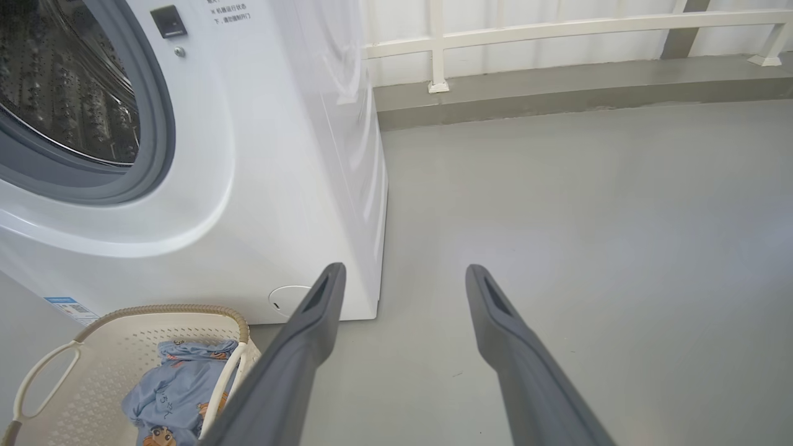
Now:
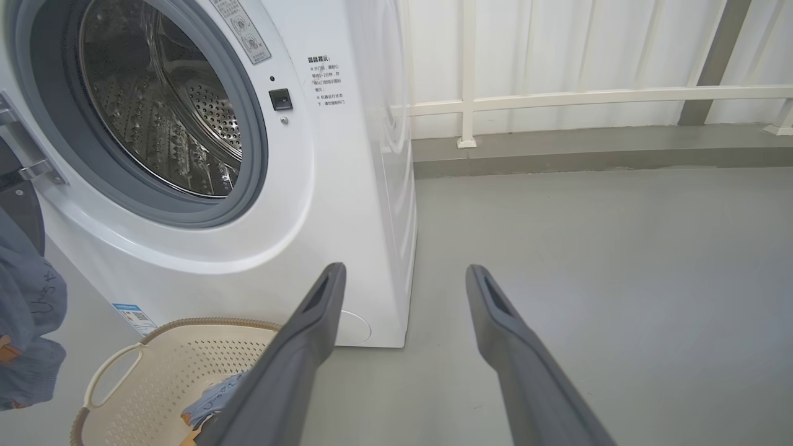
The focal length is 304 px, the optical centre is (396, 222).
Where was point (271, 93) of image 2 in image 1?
[154, 13]
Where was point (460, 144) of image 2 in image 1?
[430, 88]
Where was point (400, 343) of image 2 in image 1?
[372, 314]
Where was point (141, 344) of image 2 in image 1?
[76, 342]
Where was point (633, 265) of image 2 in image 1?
[616, 210]
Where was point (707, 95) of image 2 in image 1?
[693, 23]
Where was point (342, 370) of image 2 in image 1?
hidden
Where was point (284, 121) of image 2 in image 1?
[179, 54]
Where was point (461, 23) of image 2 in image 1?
out of view
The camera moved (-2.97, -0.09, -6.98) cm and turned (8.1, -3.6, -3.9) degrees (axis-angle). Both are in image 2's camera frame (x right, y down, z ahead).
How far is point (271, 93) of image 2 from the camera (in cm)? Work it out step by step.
In image 1: (154, 13)
Lens distortion: too large to triangulate
Depth ≈ 33.0 cm
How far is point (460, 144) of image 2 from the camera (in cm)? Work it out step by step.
In image 1: (430, 88)
Lens distortion: small
Corrected for the turn = (430, 88) rotated by (-8.1, 3.6, 3.9) degrees = (455, 139)
Shift in x = 455 − 460 = -5 px, too small to triangulate
Depth ≈ 111.7 cm
